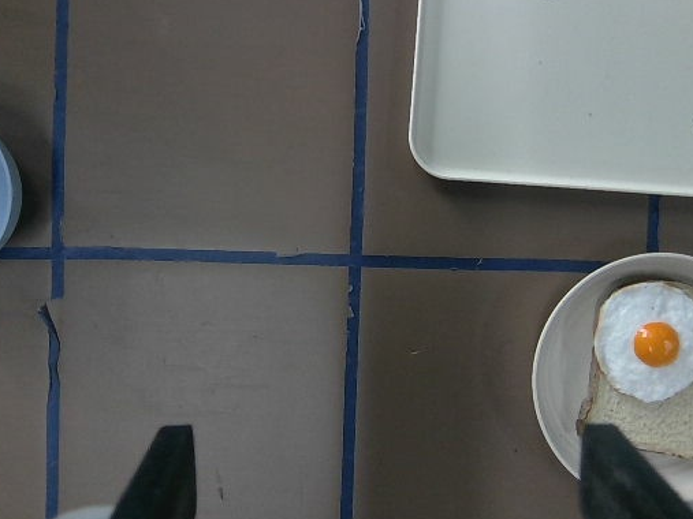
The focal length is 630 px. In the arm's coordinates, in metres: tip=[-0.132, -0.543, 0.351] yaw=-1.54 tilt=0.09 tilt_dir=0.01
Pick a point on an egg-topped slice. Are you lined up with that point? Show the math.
Egg-topped slice: at (652, 335)
Going straight down, the gripper lands at: (348, 277)
Error right in the image ≈ 0.231 m
Error up in the image ≈ -0.042 m
Image right, in the arm's axes = (cos(yaw), sin(yaw)) = (cos(-1.54), sin(-1.54)) = (0.031, -1.000)
Image up, in the arm's axes = (-sin(yaw), cos(yaw)) = (1.000, 0.031)
Move = error right * image right + error up * image up = 0.231 * (0.031, -1.000) + (-0.042) * (1.000, 0.031) = (-0.035, -0.232) m
New position = tip + move = (-0.132, -0.543) + (-0.035, -0.232) = (-0.167, -0.775) m
Distance to move = sqrt((-0.035)^2 + (-0.232)^2) = 0.235 m
Lined up (within 0.02 m)? 0.235 >= 0.02, so no
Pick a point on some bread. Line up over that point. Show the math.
Bread: at (680, 426)
Going straight down, the gripper lands at: (348, 277)
Error right in the image ≈ 0.261 m
Error up in the image ≈ -0.117 m
Image right, in the arm's axes = (cos(yaw), sin(yaw)) = (cos(-1.54), sin(-1.54)) = (0.031, -1.000)
Image up, in the arm's axes = (-sin(yaw), cos(yaw)) = (1.000, 0.031)
Move = error right * image right + error up * image up = 0.261 * (0.031, -1.000) + (-0.117) * (1.000, 0.031) = (-0.109, -0.265) m
New position = tip + move = (-0.132, -0.543) + (-0.109, -0.265) = (-0.241, -0.808) m
Distance to move = sqrt((-0.109)^2 + (-0.265)^2) = 0.287 m
Lined up before the move (within 0.02 m)? 0.287 >= 0.02, so no
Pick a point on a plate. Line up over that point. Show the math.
Plate: at (562, 362)
Going straight down, the gripper lands at: (348, 277)
Error right in the image ≈ 0.170 m
Error up in the image ≈ -0.068 m
Image right, in the arm's axes = (cos(yaw), sin(yaw)) = (cos(-1.54), sin(-1.54)) = (0.031, -1.000)
Image up, in the arm's axes = (-sin(yaw), cos(yaw)) = (1.000, 0.031)
Move = error right * image right + error up * image up = 0.170 * (0.031, -1.000) + (-0.068) * (1.000, 0.031) = (-0.063, -0.172) m
New position = tip + move = (-0.132, -0.543) + (-0.063, -0.172) = (-0.195, -0.715) m
Distance to move = sqrt((-0.063)^2 + (-0.172)^2) = 0.183 m
Lined up before the move (within 0.02 m)? 0.183 >= 0.02, so no
